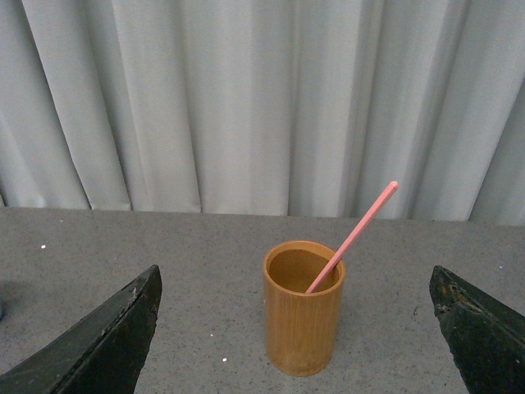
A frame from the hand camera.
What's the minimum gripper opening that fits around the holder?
about 75 mm
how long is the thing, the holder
about 151 mm
